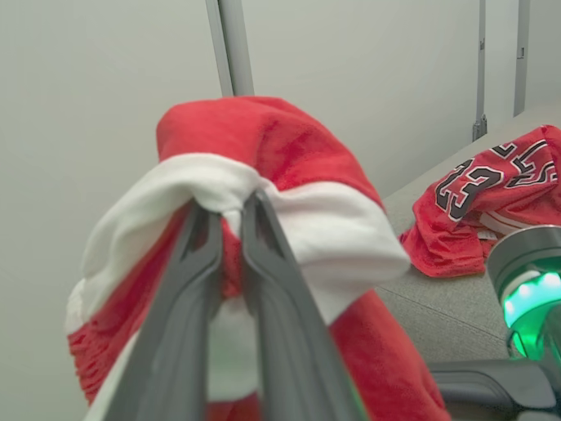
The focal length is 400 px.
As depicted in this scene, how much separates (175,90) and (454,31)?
1006mm

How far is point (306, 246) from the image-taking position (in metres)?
0.09

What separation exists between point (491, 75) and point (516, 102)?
0.396ft

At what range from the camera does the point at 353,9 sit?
894 mm

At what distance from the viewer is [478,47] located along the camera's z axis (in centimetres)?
139.3

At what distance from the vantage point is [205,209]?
92mm

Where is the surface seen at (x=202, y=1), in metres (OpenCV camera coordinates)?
(-0.130, -0.351, 0.630)

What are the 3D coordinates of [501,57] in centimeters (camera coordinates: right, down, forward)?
(71.8, -49.7, 130.8)

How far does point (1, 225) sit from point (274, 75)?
54.3 centimetres

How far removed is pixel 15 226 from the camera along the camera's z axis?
515 millimetres

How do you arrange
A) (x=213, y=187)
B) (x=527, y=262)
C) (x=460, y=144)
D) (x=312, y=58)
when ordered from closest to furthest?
(x=213, y=187)
(x=527, y=262)
(x=312, y=58)
(x=460, y=144)

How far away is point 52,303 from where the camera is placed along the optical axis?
1.900 ft

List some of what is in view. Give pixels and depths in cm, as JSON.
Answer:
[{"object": "jersey", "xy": [503, 191], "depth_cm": 47.7}]

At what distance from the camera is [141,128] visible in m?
0.61

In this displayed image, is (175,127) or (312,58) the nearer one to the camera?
(175,127)

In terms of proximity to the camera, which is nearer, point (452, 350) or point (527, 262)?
point (527, 262)

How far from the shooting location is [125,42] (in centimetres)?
55.7

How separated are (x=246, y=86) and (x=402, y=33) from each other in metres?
0.55
